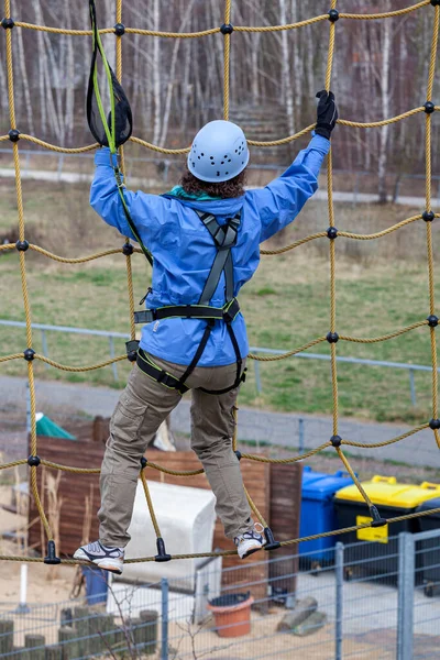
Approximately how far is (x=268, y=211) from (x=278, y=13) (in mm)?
33024

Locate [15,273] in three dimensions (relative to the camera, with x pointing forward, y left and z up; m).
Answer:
(38.27, 3.32, 0.92)

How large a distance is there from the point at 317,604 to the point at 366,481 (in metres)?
4.76

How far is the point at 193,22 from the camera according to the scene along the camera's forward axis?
41377 millimetres

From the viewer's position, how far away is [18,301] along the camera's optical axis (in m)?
35.1

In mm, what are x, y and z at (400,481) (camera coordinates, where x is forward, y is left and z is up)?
(21827, -1680, -1404)

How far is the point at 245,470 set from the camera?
18.3 meters

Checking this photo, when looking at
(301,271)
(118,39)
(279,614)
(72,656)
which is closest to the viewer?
(118,39)

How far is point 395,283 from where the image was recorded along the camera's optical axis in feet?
117

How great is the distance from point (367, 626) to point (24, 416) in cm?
919

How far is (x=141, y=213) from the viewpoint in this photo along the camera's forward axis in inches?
269

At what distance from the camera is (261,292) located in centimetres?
3519

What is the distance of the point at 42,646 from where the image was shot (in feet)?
45.6

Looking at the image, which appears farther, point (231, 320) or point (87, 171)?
point (87, 171)

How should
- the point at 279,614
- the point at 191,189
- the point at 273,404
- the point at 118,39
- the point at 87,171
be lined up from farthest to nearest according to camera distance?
1. the point at 87,171
2. the point at 273,404
3. the point at 279,614
4. the point at 118,39
5. the point at 191,189

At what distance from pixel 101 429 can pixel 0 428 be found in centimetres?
381

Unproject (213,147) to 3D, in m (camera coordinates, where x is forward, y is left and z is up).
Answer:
(6.90, 0.02, 0.53)

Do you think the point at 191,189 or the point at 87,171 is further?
the point at 87,171

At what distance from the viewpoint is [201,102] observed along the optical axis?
4199cm

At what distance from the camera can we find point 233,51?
4233cm

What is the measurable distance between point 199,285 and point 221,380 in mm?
337

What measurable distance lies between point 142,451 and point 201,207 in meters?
0.93

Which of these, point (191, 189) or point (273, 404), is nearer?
point (191, 189)
